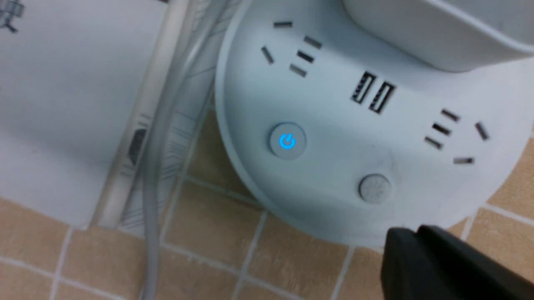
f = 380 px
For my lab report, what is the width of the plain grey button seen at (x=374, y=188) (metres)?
0.014 m

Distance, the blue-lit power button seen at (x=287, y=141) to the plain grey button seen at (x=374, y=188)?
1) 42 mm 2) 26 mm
1

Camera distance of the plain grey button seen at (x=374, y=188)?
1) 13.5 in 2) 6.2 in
2

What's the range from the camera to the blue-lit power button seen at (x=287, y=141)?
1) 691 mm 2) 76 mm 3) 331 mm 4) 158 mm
4

